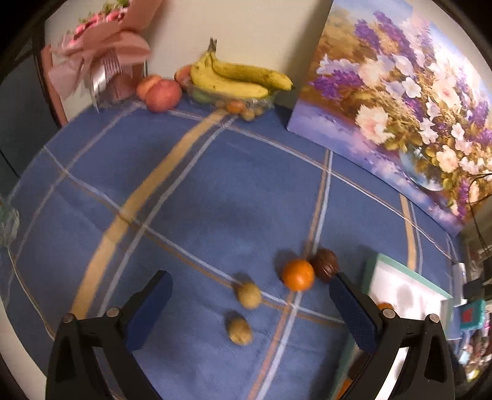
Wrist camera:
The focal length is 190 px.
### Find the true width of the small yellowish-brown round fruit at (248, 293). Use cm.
2.3 centimeters

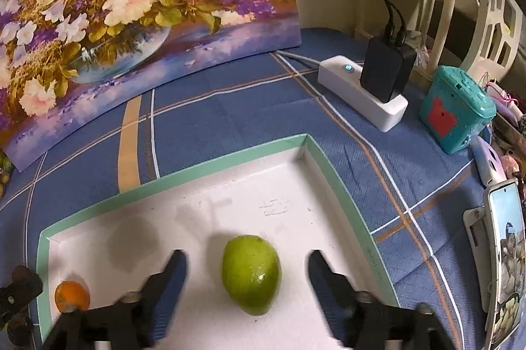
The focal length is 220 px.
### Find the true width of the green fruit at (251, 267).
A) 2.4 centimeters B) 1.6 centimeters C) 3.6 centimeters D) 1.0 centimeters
C

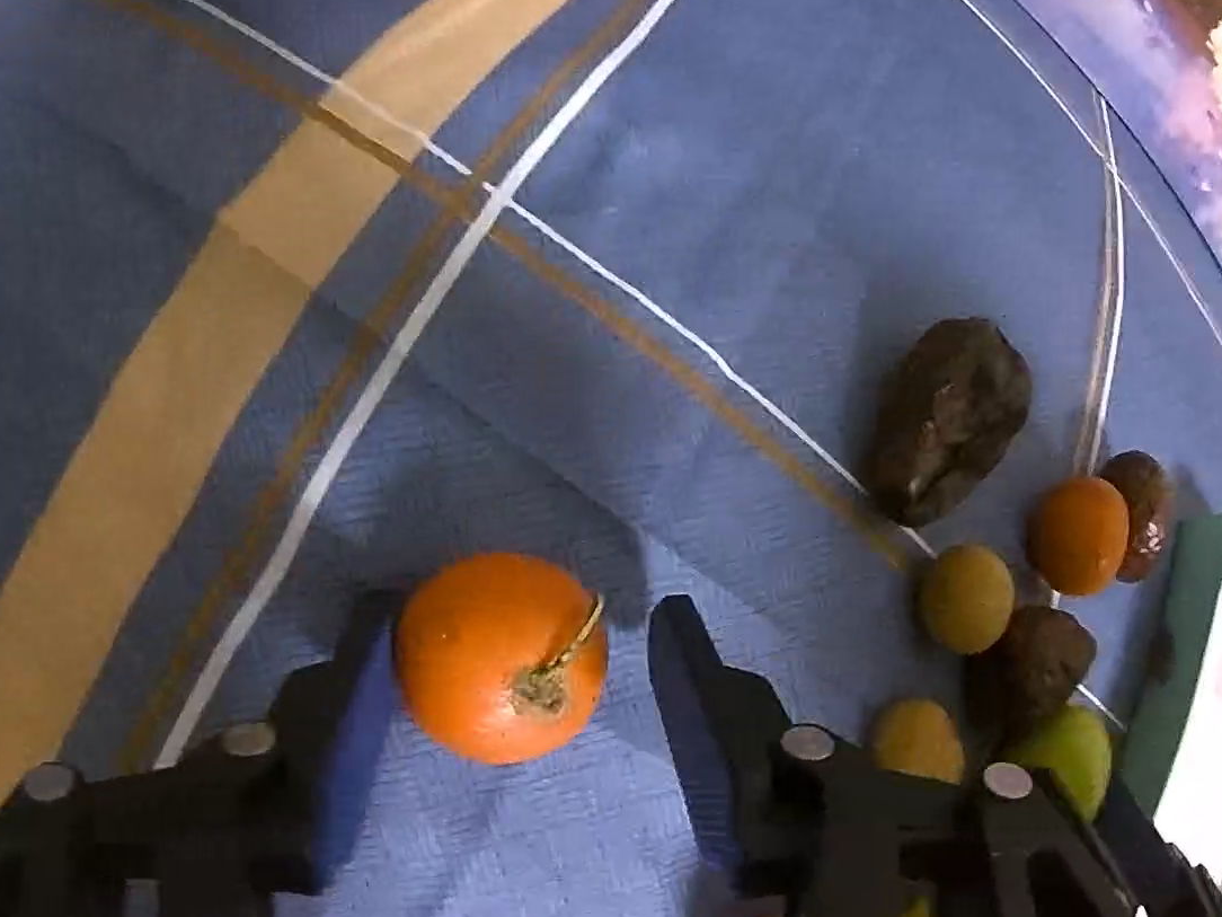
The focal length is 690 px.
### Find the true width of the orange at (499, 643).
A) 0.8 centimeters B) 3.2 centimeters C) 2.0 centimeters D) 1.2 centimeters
B

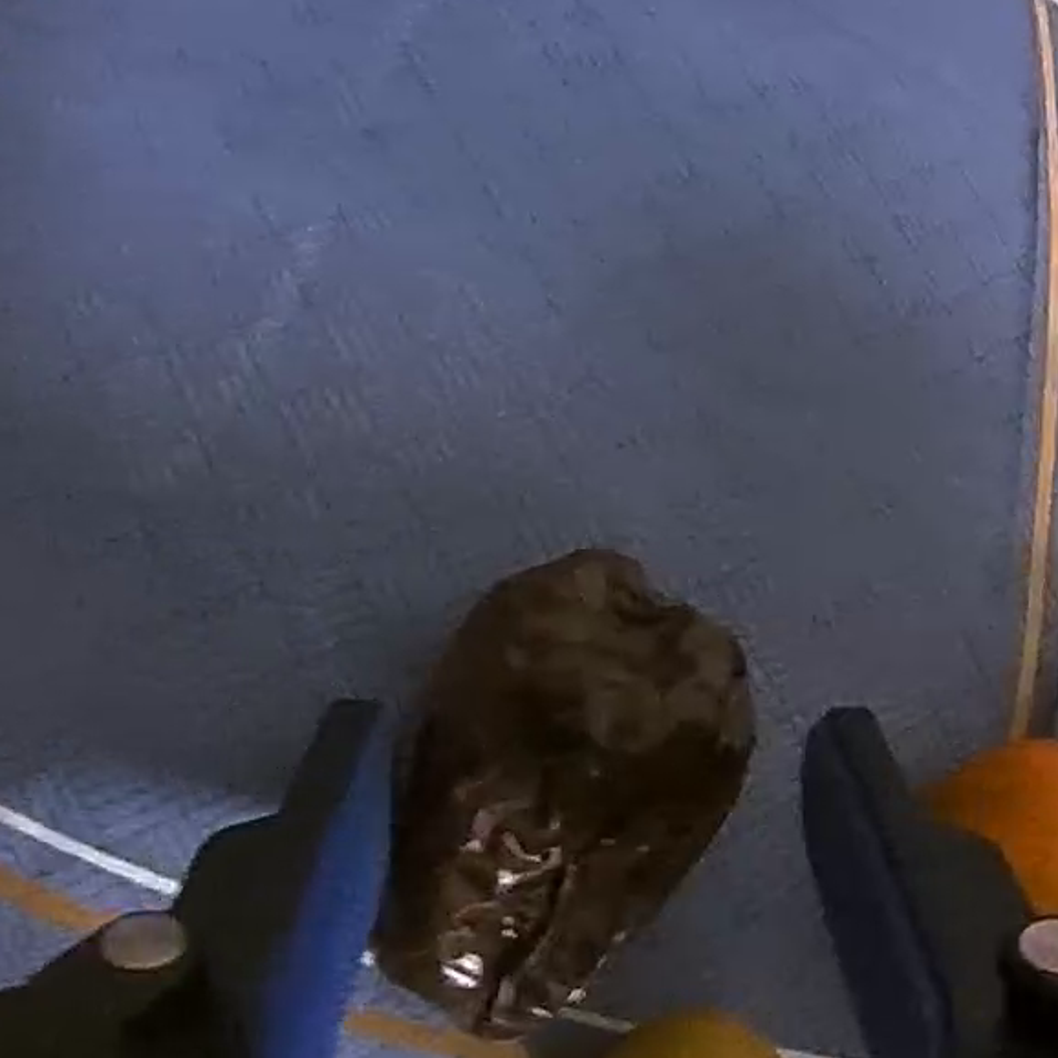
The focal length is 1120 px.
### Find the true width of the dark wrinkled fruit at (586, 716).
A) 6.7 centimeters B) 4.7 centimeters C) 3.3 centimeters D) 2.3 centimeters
C

